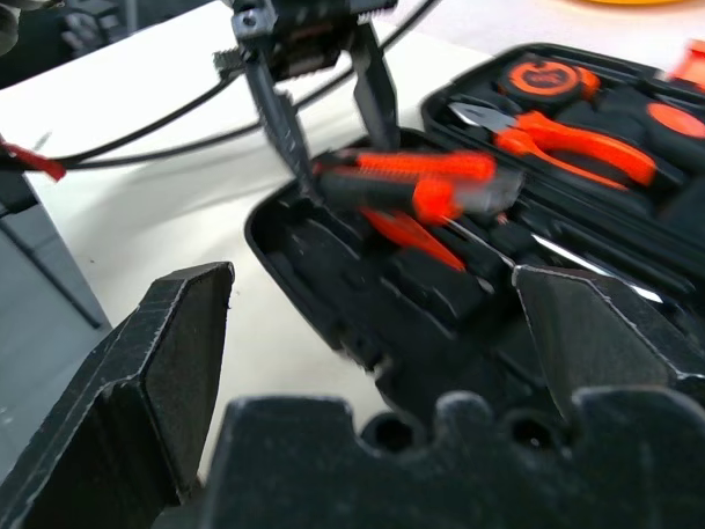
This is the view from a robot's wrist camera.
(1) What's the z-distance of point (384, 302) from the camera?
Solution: approx. 9.3in
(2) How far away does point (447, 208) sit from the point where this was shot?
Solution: approx. 7.7in
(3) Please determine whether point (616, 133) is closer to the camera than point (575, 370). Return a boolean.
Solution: false
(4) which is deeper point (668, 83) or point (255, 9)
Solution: point (668, 83)
